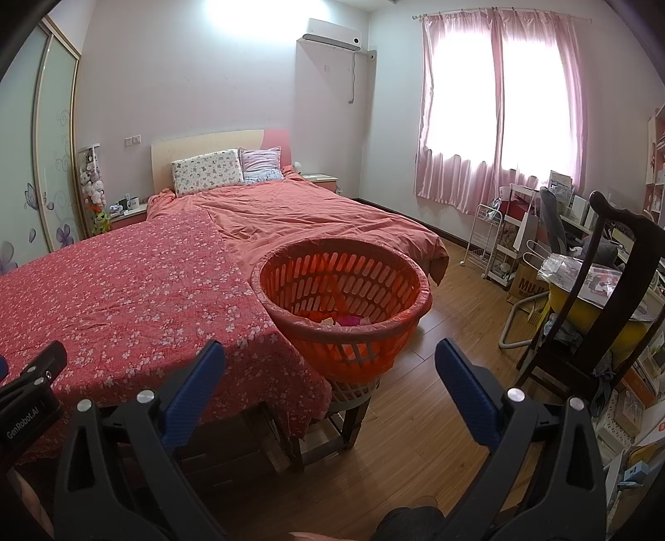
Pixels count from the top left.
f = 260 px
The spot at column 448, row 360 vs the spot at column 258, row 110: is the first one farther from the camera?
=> nope
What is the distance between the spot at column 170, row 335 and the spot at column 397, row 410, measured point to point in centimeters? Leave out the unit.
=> 91.8
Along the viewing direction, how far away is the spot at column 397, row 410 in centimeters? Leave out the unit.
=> 88.9
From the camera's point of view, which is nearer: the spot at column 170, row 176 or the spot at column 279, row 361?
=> spot at column 279, row 361
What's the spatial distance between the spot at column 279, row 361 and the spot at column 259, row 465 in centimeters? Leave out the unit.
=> 54.9
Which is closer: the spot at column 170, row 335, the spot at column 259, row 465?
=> spot at column 170, row 335
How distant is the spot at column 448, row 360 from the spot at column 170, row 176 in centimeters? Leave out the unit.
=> 260.3
